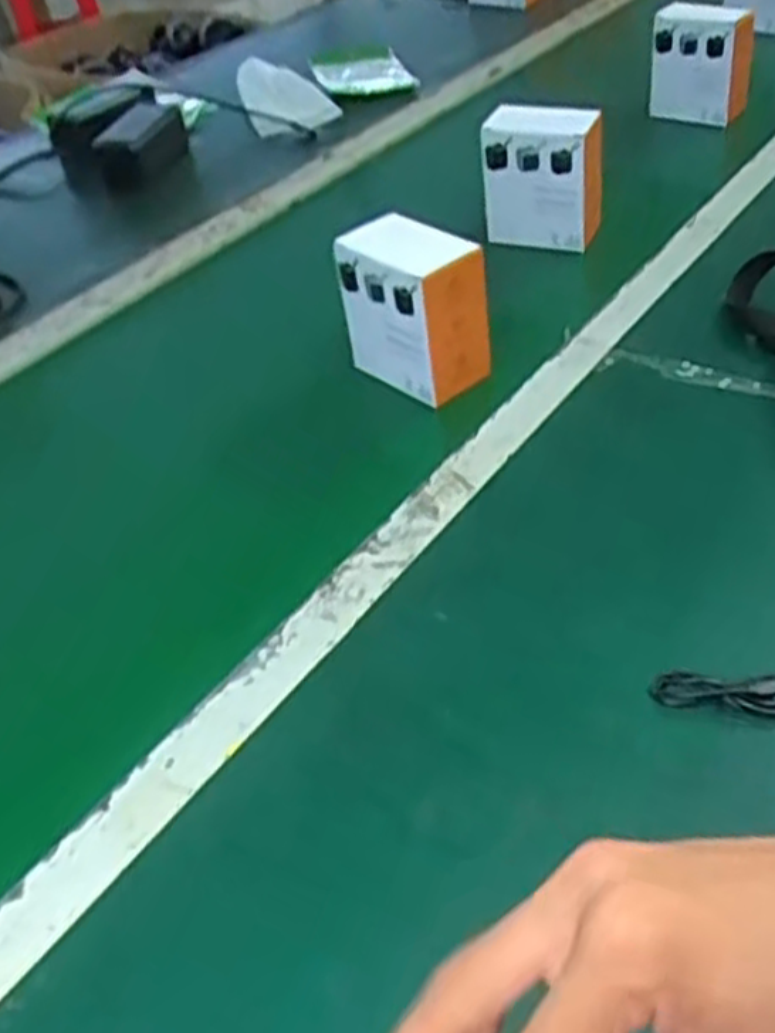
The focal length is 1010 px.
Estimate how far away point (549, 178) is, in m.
0.963
